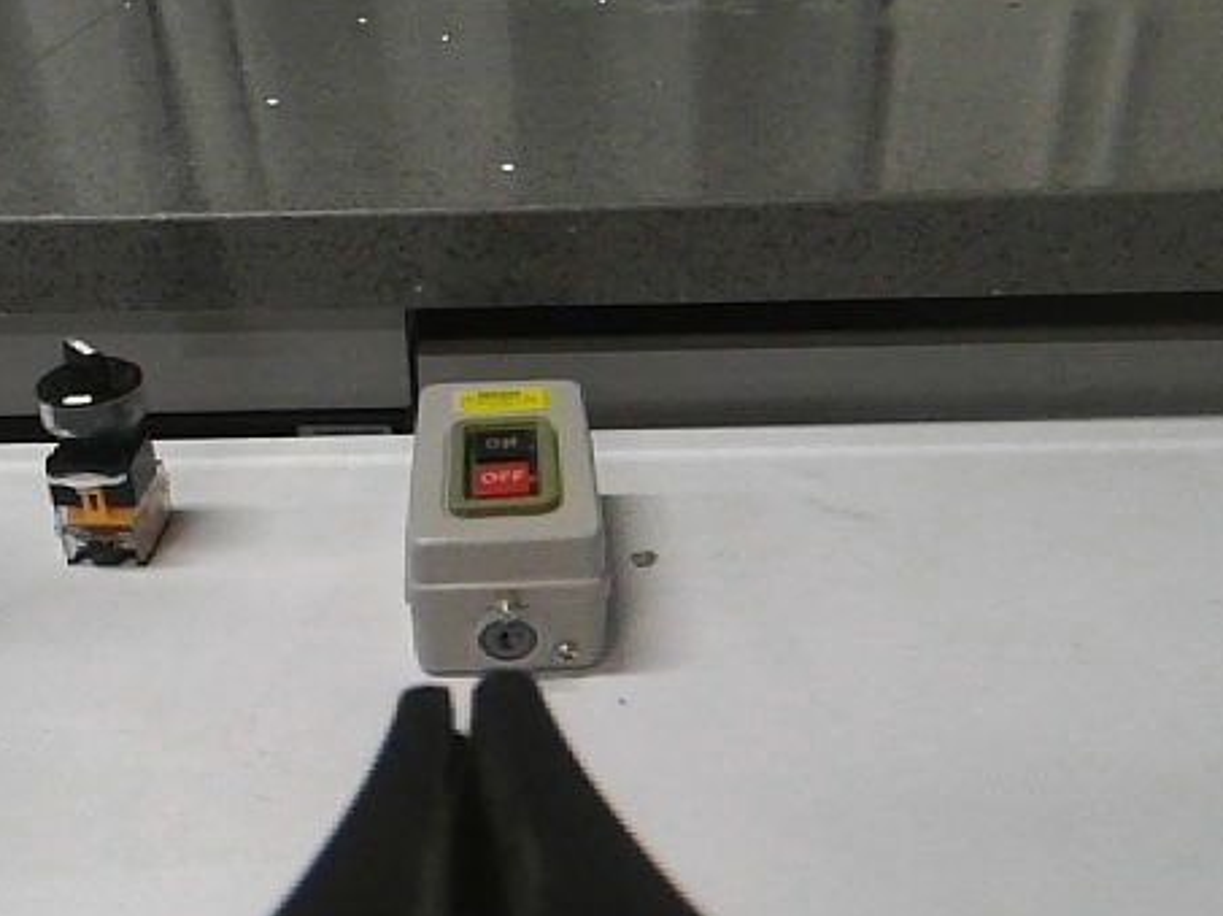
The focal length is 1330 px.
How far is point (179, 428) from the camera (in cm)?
55.1
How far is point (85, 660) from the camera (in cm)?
41.6
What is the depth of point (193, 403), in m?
0.546
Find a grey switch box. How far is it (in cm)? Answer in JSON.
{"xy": [508, 549], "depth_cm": 37.7}
